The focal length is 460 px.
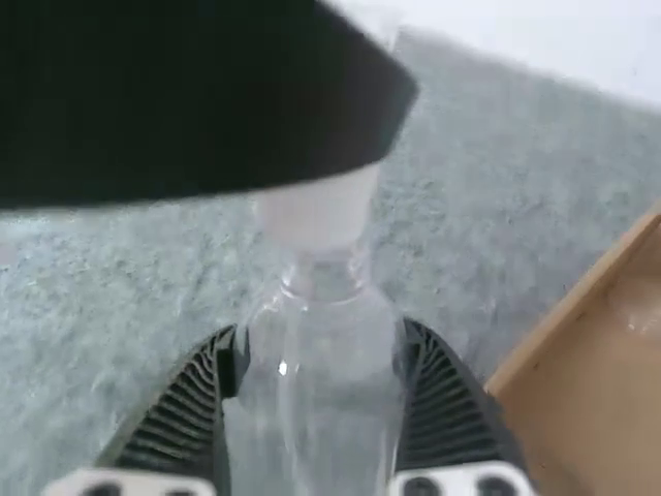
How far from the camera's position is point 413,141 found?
32.1cm

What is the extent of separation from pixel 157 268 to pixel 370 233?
0.12m

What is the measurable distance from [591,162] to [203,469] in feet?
1.01

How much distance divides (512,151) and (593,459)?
19.0 cm

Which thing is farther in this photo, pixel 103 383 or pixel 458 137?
pixel 458 137

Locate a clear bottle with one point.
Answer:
(314, 381)

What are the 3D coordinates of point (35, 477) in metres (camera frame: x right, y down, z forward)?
(-0.128, 0.097, 0.196)

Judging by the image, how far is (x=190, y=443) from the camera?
0.280 ft

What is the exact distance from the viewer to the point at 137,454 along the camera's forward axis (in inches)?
3.16

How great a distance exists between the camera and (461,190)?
11.45 inches

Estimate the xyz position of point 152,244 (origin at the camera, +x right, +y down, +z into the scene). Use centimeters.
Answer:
(-10.9, -0.3, 27.2)

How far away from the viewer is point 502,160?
30.5cm

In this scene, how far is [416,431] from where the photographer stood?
0.09 m

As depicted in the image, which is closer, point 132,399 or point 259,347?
point 259,347

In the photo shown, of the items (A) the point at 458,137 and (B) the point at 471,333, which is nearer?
(B) the point at 471,333

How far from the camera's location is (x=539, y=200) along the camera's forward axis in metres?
0.28

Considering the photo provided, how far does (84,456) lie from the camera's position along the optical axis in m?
0.20

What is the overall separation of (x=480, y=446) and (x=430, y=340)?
36 mm
